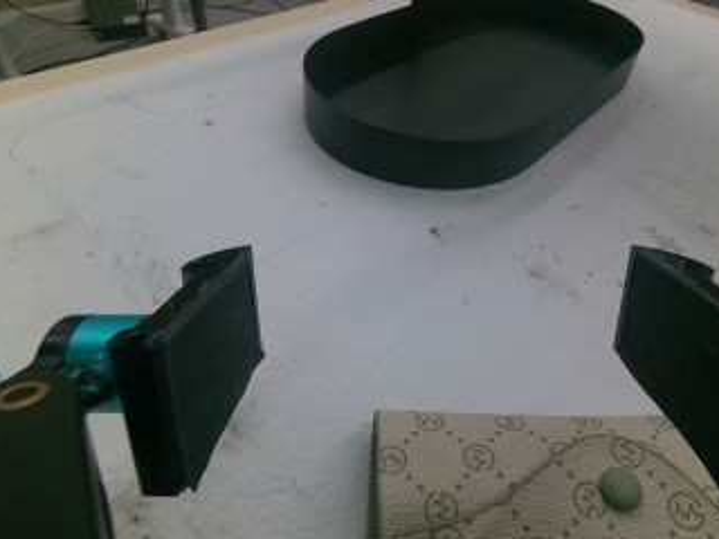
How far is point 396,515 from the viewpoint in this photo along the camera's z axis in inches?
4.87

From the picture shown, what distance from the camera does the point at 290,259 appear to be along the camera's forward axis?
8.76 inches

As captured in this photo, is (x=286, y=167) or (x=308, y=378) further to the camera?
(x=286, y=167)

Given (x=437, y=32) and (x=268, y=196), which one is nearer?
(x=268, y=196)

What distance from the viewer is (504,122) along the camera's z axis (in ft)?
1.034

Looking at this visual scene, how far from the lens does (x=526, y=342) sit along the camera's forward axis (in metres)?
0.193

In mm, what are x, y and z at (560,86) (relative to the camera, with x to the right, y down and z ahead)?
(152, -138, 356)

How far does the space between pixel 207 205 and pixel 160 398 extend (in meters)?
0.191

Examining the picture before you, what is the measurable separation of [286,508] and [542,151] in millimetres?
235

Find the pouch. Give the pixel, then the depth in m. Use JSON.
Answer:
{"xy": [549, 481], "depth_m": 0.122}

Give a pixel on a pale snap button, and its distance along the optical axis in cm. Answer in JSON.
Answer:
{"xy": [619, 490], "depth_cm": 11.9}

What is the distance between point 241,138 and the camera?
291 mm

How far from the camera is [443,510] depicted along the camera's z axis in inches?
4.86

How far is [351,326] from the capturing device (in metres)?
0.197

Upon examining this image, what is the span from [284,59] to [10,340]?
265 mm

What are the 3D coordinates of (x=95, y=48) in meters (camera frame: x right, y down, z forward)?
(-0.962, -0.811, 1.851)

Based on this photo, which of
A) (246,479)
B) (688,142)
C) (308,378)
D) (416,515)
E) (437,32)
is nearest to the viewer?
(416,515)

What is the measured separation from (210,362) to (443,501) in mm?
79

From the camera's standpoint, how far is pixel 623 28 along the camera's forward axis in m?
0.378
